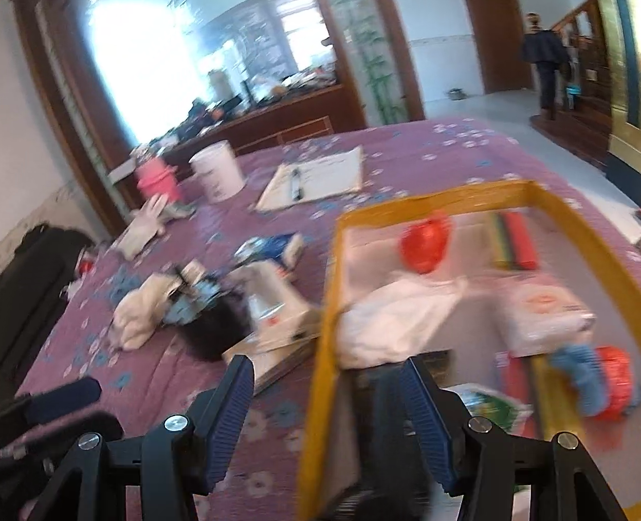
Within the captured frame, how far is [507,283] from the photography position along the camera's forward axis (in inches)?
8.05

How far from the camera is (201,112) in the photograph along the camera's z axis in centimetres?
124.1

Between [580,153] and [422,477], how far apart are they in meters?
2.720

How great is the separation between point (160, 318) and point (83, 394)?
18.1cm

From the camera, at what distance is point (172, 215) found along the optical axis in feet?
2.003

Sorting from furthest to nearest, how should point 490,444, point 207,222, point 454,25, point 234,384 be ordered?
point 454,25
point 207,222
point 234,384
point 490,444

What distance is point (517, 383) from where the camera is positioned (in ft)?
0.487

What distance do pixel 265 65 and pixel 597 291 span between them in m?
1.437

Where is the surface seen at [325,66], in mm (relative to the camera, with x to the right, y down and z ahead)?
(16, -812, 1143)

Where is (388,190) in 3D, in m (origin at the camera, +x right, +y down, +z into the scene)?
(0.098, -0.102, 0.444)

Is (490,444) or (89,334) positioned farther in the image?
(89,334)

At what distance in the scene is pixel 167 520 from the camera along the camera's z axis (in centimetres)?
4.0

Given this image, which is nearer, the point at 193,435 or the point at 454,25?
the point at 193,435

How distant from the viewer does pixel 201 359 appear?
27.6cm

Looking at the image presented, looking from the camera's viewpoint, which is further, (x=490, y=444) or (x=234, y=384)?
(x=234, y=384)

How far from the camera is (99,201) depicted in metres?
1.472

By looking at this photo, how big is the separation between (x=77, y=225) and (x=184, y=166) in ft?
2.912

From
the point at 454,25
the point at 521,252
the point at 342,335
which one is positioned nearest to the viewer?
the point at 342,335

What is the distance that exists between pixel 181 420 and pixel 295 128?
50.02 inches

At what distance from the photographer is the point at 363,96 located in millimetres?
1256

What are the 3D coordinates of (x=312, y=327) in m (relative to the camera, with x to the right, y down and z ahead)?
(-0.006, 0.052, 0.241)

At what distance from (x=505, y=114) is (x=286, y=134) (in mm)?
2971

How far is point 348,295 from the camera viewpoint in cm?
28.5
